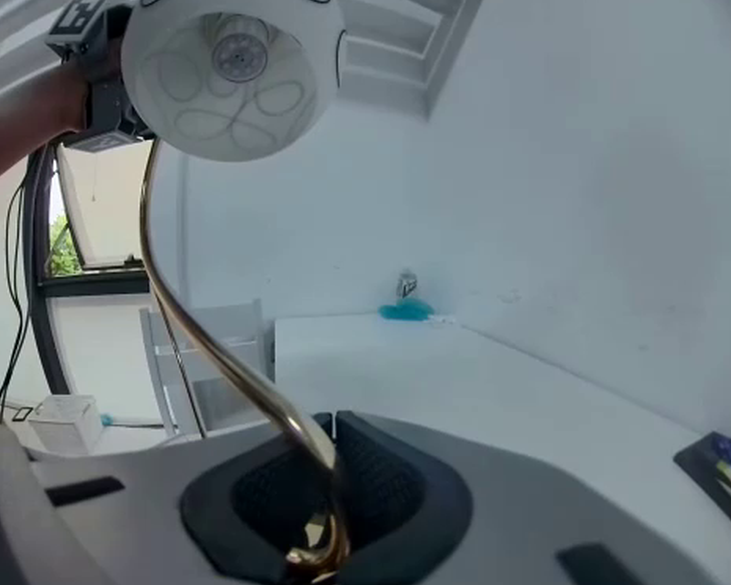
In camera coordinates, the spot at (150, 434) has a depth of 812 mm.
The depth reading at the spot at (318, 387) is 384 mm.
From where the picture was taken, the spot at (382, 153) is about 845 mm away.
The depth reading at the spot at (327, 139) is 766 mm.
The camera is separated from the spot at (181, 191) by 606 mm.
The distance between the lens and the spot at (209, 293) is 698 mm.
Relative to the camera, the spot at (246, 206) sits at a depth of 704 mm.
